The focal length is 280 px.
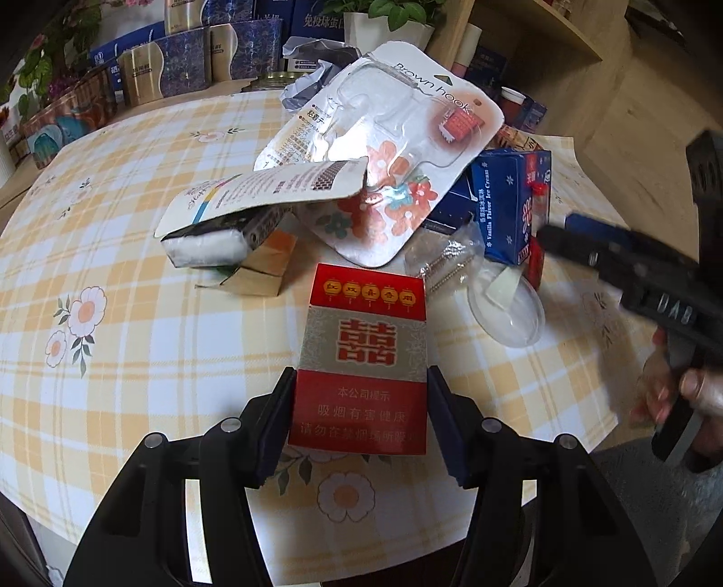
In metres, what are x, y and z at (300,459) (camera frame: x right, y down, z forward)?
(-0.027, 0.072, 0.109)

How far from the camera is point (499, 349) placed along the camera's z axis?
6.27 inches

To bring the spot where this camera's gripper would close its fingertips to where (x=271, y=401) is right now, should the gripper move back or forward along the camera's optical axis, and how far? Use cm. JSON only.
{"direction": "back", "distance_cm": 4.1}

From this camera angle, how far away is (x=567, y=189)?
35.9cm

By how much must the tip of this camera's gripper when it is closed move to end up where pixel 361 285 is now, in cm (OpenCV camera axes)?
(0.1, -4.2, 0.3)

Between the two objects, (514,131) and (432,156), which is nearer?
(432,156)

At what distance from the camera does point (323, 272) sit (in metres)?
0.136

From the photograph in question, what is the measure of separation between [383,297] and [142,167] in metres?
0.282

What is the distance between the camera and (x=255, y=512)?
9.1 cm

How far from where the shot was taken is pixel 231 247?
0.103m

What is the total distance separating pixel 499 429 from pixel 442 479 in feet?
0.213

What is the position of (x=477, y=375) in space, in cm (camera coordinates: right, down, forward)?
(6.8, 4.4, 14.7)

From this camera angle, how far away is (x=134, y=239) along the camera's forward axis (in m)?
0.152

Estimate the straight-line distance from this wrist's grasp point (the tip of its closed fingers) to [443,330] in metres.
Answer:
0.060

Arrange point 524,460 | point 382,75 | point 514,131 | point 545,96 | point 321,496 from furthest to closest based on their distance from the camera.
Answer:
1. point 545,96
2. point 514,131
3. point 382,75
4. point 321,496
5. point 524,460

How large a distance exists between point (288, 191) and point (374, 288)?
0.061m

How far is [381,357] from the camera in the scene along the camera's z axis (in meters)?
0.116

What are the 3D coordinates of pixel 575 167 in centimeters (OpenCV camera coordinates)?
(56.6, -34.7, 49.9)

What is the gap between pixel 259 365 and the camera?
12.9cm

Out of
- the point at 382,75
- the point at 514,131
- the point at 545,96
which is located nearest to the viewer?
the point at 382,75

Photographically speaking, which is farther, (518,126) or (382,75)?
(518,126)

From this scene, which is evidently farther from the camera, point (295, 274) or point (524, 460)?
point (295, 274)

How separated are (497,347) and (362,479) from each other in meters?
0.113

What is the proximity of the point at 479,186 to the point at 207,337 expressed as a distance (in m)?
0.193

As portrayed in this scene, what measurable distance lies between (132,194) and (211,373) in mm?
194

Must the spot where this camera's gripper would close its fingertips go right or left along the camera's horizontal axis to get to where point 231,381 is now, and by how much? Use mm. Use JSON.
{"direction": "left", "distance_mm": 62}

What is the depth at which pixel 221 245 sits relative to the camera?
0.335 ft
